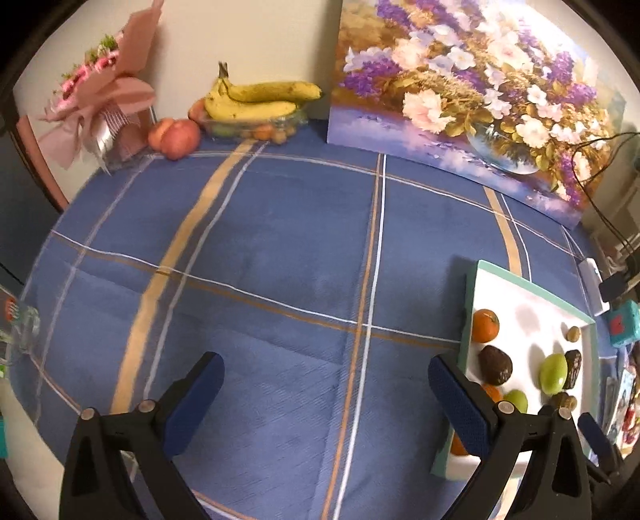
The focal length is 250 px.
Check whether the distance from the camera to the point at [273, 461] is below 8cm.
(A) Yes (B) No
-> B
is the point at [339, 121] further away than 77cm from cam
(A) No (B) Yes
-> A
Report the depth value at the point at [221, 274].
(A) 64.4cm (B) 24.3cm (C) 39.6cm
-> B
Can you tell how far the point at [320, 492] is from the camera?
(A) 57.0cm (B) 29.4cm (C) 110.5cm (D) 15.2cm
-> D
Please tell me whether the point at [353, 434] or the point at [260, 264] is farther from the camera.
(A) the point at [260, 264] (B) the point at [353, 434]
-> A
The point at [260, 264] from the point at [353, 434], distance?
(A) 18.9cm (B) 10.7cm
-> A
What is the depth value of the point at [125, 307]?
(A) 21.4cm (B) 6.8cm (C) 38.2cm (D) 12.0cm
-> A
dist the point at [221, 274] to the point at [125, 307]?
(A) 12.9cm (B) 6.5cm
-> A
